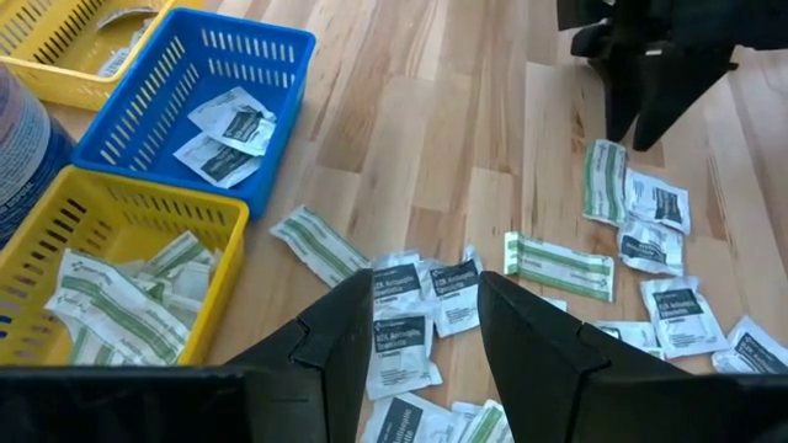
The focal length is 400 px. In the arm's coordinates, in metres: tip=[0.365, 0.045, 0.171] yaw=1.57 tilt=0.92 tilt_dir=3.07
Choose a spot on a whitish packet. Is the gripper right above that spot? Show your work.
Whitish packet: pixel (411, 420)
Where the gripper would land: (389, 395)
Error right in the picture ≈ 0.014 m
Error up in the picture ≈ -0.014 m
Picture right, in the arm's axes = (cos(yaw), sin(yaw)) = (cos(1.57), sin(1.57)) = (0.001, 1.000)
Picture up, in the arm's axes = (-sin(yaw), cos(yaw)) = (-1.000, 0.001)
Move = error right × picture right + error up × picture up = 0.014 × (0.001, 1.000) + (-0.014) × (-1.000, 0.001) = (0.014, 0.014) m
Goal = tip + move = (0.365, 0.045) + (0.014, 0.014) = (0.379, 0.059) m
Distance to move = √(0.014² + 0.014²) = 0.01980 m
Lined up (within 0.02 m)? 0.01980 < 0.02, so yes
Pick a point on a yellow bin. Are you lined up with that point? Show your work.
Yellow bin: pixel (107, 215)
Where the gripper would land: (389, 395)
Error right in the picture ≈ -0.191 m
Error up in the picture ≈ 0.102 m
Picture right, in the arm's axes = (cos(yaw), sin(yaw)) = (cos(1.57), sin(1.57)) = (0.001, 1.000)
Picture up, in the arm's axes = (-sin(yaw), cos(yaw)) = (-1.000, 0.001)
Move = error right × picture right + error up × picture up = -0.191 × (0.001, 1.000) + 0.102 × (-1.000, 0.001) = (-0.102, -0.191) m
Goal = tip + move = (0.365, 0.045) + (-0.102, -0.191) = (0.263, -0.146) m
Distance to move = √((-0.102)² + (-0.191)²) = 0.217 m
Lined up (within 0.02 m)? 0.217 ≥ 0.02, so no
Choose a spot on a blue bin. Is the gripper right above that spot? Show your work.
Blue bin: pixel (212, 53)
Where the gripper would land: (389, 395)
Error right in the picture ≈ -0.154 m
Error up in the picture ≈ 0.251 m
Picture right, in the arm's axes = (cos(yaw), sin(yaw)) = (cos(1.57), sin(1.57)) = (0.001, 1.000)
Picture up, in the arm's axes = (-sin(yaw), cos(yaw)) = (-1.000, 0.001)
Move = error right × picture right + error up × picture up = -0.154 × (0.001, 1.000) + 0.251 × (-1.000, 0.001) = (-0.251, -0.154) m
Goal = tip + move = (0.365, 0.045) + (-0.251, -0.154) = (0.114, -0.109) m
Distance to move = √((-0.251)² + (-0.154)²) = 0.294 m
Lined up (within 0.02 m)? 0.294 ≥ 0.02, so no
